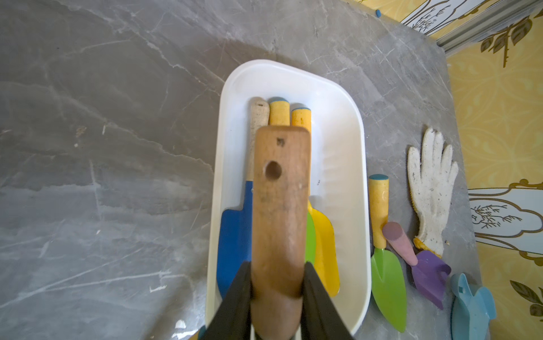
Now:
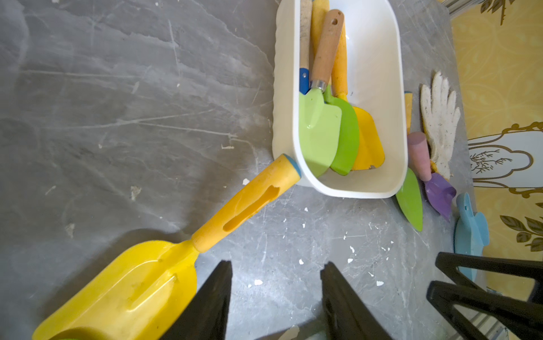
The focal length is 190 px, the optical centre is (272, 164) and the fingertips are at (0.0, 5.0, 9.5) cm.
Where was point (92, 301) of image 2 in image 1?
out of view
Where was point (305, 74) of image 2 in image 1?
[252, 189]
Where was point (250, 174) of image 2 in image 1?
[186, 313]
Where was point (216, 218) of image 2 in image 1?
out of view
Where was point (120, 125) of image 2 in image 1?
[21, 300]
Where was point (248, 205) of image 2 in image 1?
out of view
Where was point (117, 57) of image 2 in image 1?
[23, 221]
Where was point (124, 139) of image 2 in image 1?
[25, 315]
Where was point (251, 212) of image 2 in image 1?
out of view
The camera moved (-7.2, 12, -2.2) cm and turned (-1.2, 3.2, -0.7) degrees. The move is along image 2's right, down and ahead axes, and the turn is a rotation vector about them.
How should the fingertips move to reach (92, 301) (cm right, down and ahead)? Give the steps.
In image 1: out of view, so can't triangulate
Estimated depth ≈ 13.3 cm
Right of the camera ≈ -12.7 cm
Down from the camera ≈ 9.0 cm
From the fingertips = (right, down, depth) - fingertips = (-12.7, 9.0, 13.3) - (0.0, 5.0, 9.5) = (-12.7, 4.0, 3.8) cm
Is that point where the fingertips would close? no
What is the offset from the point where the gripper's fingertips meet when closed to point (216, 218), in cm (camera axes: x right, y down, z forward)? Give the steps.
In image 1: out of view, so can't triangulate
Estimated depth ≈ 15.4 cm
Right of the camera ≈ -4.5 cm
Down from the camera ≈ 4.1 cm
From the fingertips = (right, down, depth) - fingertips = (-4.5, 4.1, 15.4) - (0.0, 5.0, 9.5) = (-4.5, -0.9, 5.9) cm
Is that point where the fingertips would close? no
